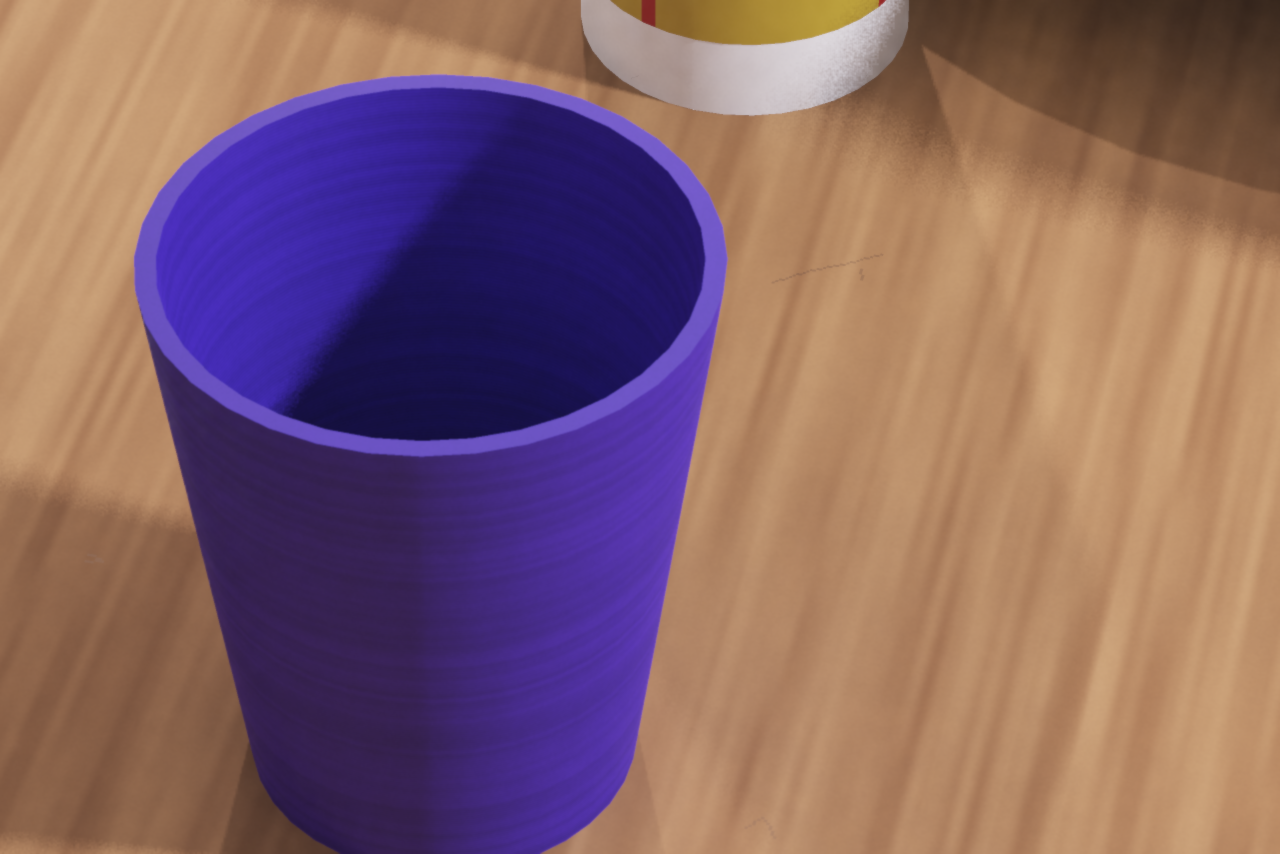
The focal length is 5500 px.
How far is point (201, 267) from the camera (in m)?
0.774
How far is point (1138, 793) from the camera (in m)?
0.807
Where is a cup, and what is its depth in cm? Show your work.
Position in the image: (436, 565)
Edge pixels: (179, 464), (689, 464)
Apparent size = 689 - 179 = 510 px
Actual size ≈ 7.0 cm
Distance = focal length × actual size / apparent size = 5500 × 7.0 / 510 = 75.5 cm
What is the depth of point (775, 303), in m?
0.890
